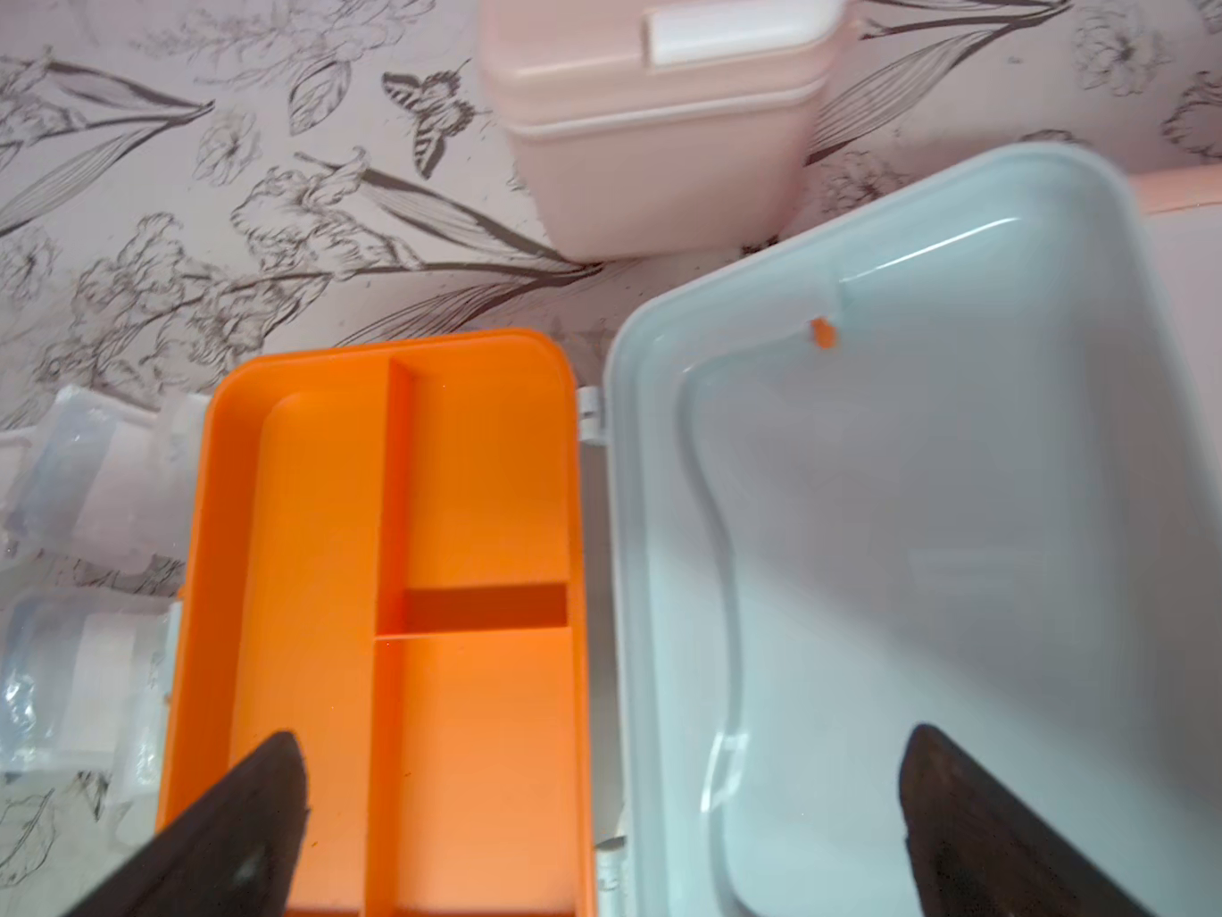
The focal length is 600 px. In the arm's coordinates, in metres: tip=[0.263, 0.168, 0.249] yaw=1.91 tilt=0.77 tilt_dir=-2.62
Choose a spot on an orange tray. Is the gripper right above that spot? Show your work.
Orange tray: pixel (385, 577)
Where the gripper would land: (661, 685)
Error right in the image ≈ -0.108 m
Error up in the image ≈ 0.035 m
Image right, in the arm's axes = (cos(yaw), sin(yaw)) = (cos(1.91), sin(1.91)) = (-0.333, 0.943)
Image up, in the arm's axes = (-sin(yaw), cos(yaw)) = (-0.943, -0.333)
Move = error right · image right + error up · image up = -0.108 · (-0.333, 0.943) + 0.035 · (-0.943, -0.333) = (0.003, -0.113) m
Target = tip + move = (0.263, 0.168) + (0.003, -0.113) = (0.266, 0.055) m
Length of the move = √(0.003² + (-0.113)²) = 0.113 m
Lined up (within 0.02 m)? 0.113 ≥ 0.02, so no
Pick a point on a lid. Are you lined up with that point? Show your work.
Lid: pixel (641, 7)
Where the gripper would land: (661, 685)
Error right in the image ≈ 0.001 m
Error up in the image ≈ 0.237 m
Image right, in the arm's axes = (cos(yaw), sin(yaw)) = (cos(1.91), sin(1.91)) = (-0.333, 0.943)
Image up, in the arm's axes = (-sin(yaw), cos(yaw)) = (-0.943, -0.333)
Move = error right · image right + error up · image up = 0.001 · (-0.333, 0.943) + 0.237 · (-0.943, -0.333) = (-0.224, -0.078) m
Target = tip + move = (0.263, 0.168) + (-0.224, -0.078) = (0.039, 0.090) m
Length of the move = √((-0.224)² + (-0.078)²) = 0.237 m
Lined up (within 0.02 m)? 0.237 ≥ 0.02, so no
